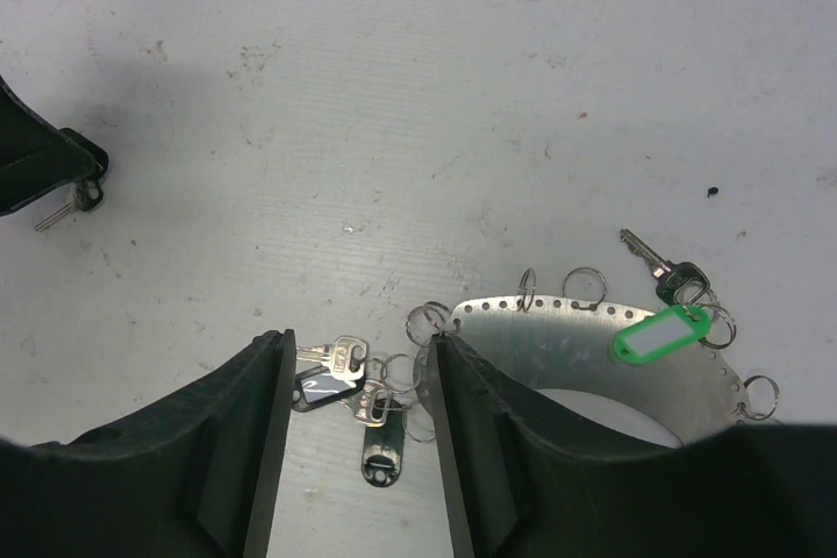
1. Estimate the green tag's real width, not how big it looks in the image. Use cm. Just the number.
2
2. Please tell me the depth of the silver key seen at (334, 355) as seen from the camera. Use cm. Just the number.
29
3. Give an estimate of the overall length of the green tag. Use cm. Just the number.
5
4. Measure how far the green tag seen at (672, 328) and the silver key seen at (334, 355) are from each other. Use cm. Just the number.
18
